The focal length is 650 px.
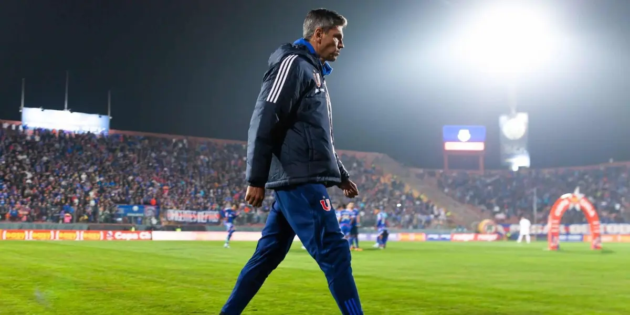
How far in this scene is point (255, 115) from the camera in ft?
16.1

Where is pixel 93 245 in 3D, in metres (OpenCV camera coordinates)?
(-8.94, 3.55, 26.09)

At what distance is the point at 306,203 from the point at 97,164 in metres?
41.7

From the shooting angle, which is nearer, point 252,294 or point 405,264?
point 252,294

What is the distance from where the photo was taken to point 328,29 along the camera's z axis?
17.3 ft

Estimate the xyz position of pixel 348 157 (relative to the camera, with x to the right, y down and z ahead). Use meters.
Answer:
(3.15, -0.02, 61.12)

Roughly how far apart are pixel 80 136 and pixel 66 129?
3192mm

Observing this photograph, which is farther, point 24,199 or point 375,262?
point 24,199

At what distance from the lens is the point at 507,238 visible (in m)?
50.8

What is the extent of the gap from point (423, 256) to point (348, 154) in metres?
39.1

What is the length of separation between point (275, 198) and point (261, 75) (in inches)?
2029

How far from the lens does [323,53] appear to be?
5316 millimetres

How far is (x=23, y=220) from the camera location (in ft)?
113

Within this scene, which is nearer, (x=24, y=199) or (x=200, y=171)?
(x=24, y=199)

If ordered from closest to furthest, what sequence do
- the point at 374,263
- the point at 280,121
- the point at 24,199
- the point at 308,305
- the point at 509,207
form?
the point at 280,121
the point at 308,305
the point at 374,263
the point at 24,199
the point at 509,207

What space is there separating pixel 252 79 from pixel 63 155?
19072 millimetres

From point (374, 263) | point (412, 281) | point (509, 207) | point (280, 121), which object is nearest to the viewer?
point (280, 121)

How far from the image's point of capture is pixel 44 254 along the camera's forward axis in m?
18.4

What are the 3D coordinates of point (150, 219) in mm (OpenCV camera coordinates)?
(-9759, 3689, 38312)

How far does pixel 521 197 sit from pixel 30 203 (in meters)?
43.6

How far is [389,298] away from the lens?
957 centimetres

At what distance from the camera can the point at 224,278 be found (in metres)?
12.4

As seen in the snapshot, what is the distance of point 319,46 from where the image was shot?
529 centimetres
